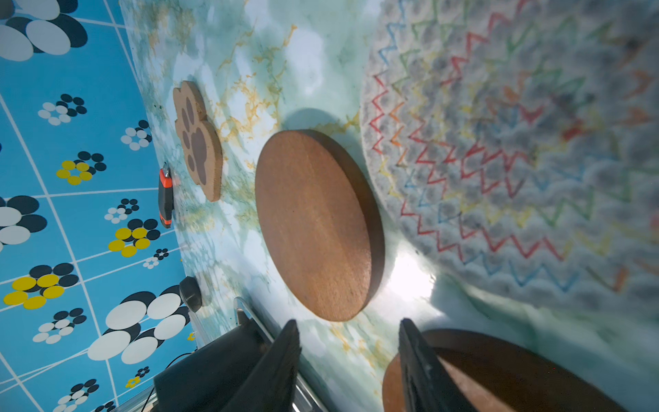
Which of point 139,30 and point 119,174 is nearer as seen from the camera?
point 139,30

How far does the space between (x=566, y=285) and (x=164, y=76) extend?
0.427 meters

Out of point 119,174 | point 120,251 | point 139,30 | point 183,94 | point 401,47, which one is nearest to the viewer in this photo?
point 401,47

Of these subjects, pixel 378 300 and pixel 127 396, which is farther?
pixel 127 396

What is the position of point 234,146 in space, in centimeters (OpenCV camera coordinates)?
(-10.0, -4.4, 20.2)

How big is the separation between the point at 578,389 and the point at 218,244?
350 millimetres

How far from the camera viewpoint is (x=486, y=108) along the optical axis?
0.213ft

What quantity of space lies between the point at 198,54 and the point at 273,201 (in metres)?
0.162

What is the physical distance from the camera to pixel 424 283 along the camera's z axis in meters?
0.100

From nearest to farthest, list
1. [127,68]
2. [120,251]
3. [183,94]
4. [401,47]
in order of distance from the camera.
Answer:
1. [401,47]
2. [183,94]
3. [127,68]
4. [120,251]

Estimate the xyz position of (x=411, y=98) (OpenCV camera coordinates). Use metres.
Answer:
(0.022, -0.033, 0.079)

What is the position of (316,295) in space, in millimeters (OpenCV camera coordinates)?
(-19, 56, 143)

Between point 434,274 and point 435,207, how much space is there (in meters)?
0.031

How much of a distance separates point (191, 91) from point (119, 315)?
69.3cm

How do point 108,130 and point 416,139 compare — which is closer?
point 416,139

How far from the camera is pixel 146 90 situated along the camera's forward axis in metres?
0.403

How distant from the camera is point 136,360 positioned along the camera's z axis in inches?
26.03

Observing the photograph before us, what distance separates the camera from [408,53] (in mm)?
76

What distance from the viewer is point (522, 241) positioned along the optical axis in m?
0.066

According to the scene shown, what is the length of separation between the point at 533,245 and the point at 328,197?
0.260 ft

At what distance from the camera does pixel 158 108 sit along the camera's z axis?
1.209 feet

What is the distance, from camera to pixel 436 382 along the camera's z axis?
0.199 ft

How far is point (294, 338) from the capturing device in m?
0.086
